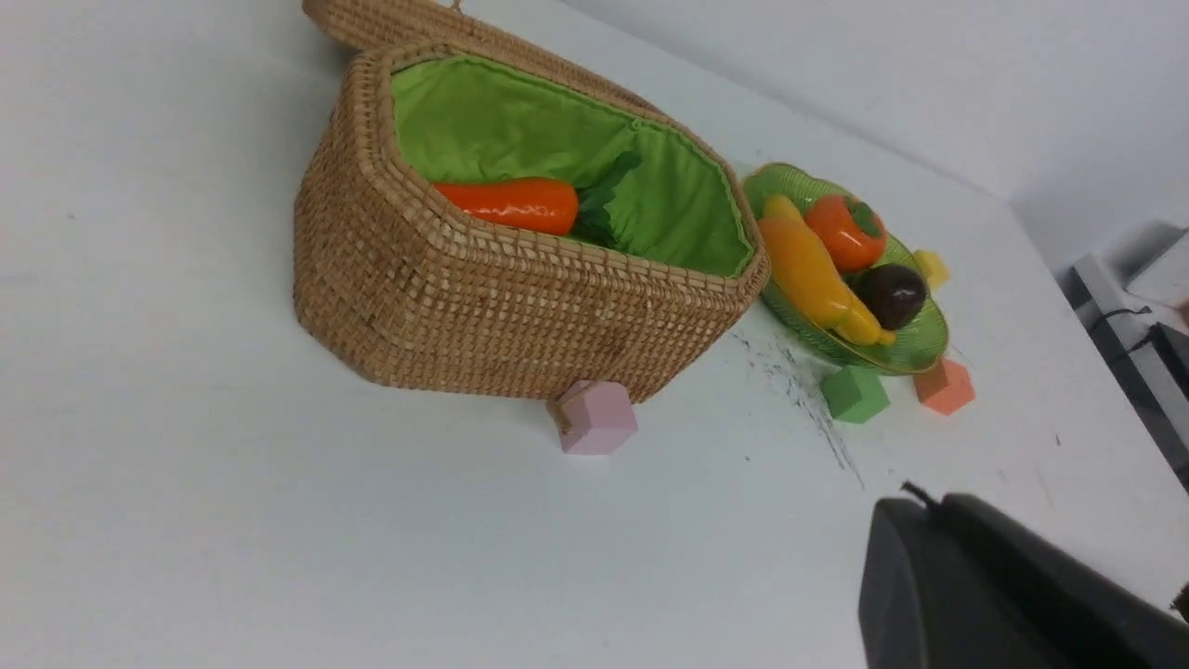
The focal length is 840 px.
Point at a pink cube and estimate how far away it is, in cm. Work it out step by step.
Position in the image: (596, 407)
Edges: (558, 421), (634, 414)
Span in pixels = √((634 - 558)² + (421 - 414)²) = 76 px
True span ≈ 4.8 cm
Distance from the camera = focal length × true span / span in pixels = 840 × 4.8 / 76 = 53.1 cm
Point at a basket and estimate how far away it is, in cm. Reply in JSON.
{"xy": [460, 305], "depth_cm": 43.7}
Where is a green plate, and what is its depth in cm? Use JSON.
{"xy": [914, 354], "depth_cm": 79.4}
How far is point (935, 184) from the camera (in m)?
1.16
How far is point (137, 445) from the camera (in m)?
0.39
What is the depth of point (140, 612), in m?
0.35
